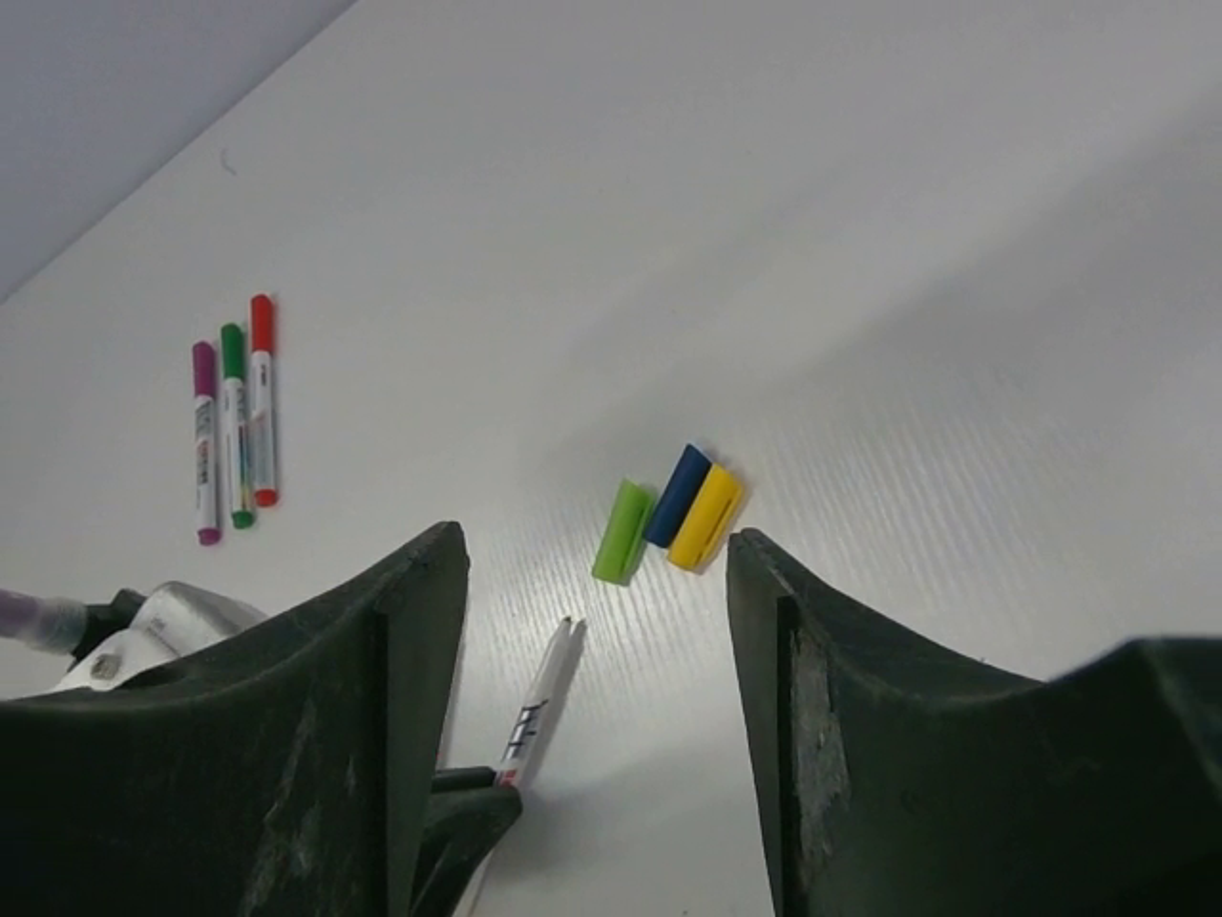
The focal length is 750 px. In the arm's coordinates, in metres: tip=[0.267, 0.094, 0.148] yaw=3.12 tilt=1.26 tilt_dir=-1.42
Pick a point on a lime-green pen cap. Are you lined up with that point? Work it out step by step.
Lime-green pen cap: pixel (621, 545)
Going straight down, the gripper lands at: (811, 615)
Error right in the picture ≈ -0.072 m
Error up in the picture ≈ 0.030 m
Picture right, in the arm's axes = (cos(yaw), sin(yaw)) = (cos(3.12), sin(3.12)) = (-1.000, 0.022)
Picture up, in the arm's axes = (-sin(yaw), cos(yaw)) = (-0.022, -1.000)
Move = error right × picture right + error up × picture up = -0.072 × (-1.000, 0.022) + 0.030 × (-0.022, -1.000) = (0.071, -0.032) m
Target = tip + move = (0.267, 0.094) + (0.071, -0.032) = (0.338, 0.062) m
Length of the move = √(0.071² + (-0.032)²) = 0.078 m
Lined up (within 0.02 m)? 0.078 ≥ 0.02, so no
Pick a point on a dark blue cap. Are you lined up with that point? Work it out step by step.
Dark blue cap: pixel (694, 467)
Going straight down, the gripper lands at: (811, 615)
Error right in the picture ≈ -0.038 m
Error up in the picture ≈ 0.058 m
Picture right, in the arm's axes = (cos(yaw), sin(yaw)) = (cos(3.12), sin(3.12)) = (-1.000, 0.022)
Picture up, in the arm's axes = (-sin(yaw), cos(yaw)) = (-0.022, -1.000)
Move = error right × picture right + error up × picture up = -0.038 × (-1.000, 0.022) + 0.058 × (-0.022, -1.000) = (0.037, -0.059) m
Target = tip + move = (0.267, 0.094) + (0.037, -0.059) = (0.304, 0.035) m
Length of the move = √(0.037² + (-0.059)²) = 0.070 m
Lined up (within 0.02 m)? 0.070 ≥ 0.02, so no
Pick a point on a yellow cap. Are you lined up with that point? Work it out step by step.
Yellow cap: pixel (718, 497)
Going straight down, the gripper lands at: (811, 615)
Error right in the picture ≈ -0.029 m
Error up in the picture ≈ 0.044 m
Picture right, in the arm's axes = (cos(yaw), sin(yaw)) = (cos(3.12), sin(3.12)) = (-1.000, 0.022)
Picture up, in the arm's axes = (-sin(yaw), cos(yaw)) = (-0.022, -1.000)
Move = error right × picture right + error up × picture up = -0.029 × (-1.000, 0.022) + 0.044 × (-0.022, -1.000) = (0.028, -0.045) m
Target = tip + move = (0.267, 0.094) + (0.028, -0.045) = (0.295, 0.049) m
Length of the move = √(0.028² + (-0.045)²) = 0.053 m
Lined up (within 0.02 m)? 0.053 ≥ 0.02, so no
